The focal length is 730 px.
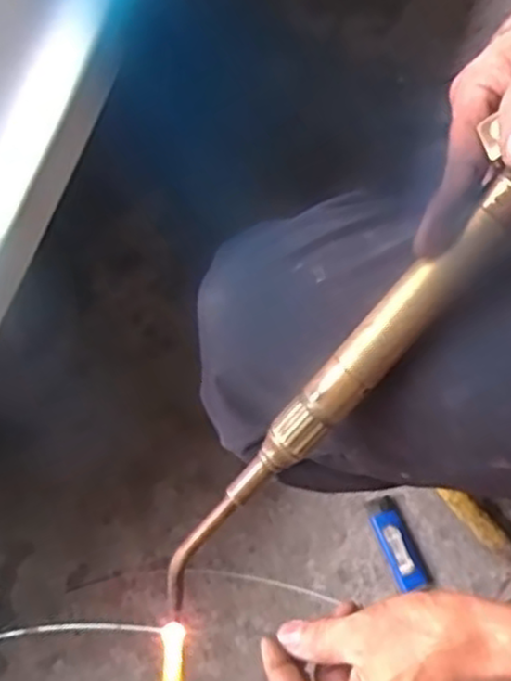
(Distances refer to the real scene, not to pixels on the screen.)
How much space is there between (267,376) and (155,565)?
293 mm

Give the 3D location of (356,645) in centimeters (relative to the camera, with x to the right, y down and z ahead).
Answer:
(5.5, 16.5, 40.1)

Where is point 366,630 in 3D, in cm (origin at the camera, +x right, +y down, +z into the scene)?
(6.1, 15.7, 40.1)

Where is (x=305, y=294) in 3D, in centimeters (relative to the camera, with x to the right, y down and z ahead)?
(2.9, -2.6, 41.6)

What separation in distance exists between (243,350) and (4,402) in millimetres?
337

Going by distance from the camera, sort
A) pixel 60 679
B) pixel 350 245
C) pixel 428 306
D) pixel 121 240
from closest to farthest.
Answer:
pixel 428 306 → pixel 350 245 → pixel 60 679 → pixel 121 240

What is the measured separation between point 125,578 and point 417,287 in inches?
15.89

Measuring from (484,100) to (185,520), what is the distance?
43.6cm

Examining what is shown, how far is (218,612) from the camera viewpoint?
0.624 meters

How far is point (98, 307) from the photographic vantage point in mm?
701

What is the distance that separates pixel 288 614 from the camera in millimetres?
622

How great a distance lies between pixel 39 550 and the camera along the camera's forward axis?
25.52 inches

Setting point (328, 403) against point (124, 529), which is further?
point (124, 529)

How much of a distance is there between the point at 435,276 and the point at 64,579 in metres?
0.443

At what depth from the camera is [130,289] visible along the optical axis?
0.709 metres

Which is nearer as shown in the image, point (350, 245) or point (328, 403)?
point (328, 403)

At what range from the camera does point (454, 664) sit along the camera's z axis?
0.380 metres

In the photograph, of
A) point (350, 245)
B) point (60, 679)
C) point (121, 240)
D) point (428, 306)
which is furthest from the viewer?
point (121, 240)

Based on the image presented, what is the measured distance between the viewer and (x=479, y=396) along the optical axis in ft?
1.246

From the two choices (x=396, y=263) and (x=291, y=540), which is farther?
(x=291, y=540)

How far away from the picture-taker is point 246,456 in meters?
0.442

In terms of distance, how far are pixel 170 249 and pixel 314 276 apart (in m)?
0.340

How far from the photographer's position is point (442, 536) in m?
0.628
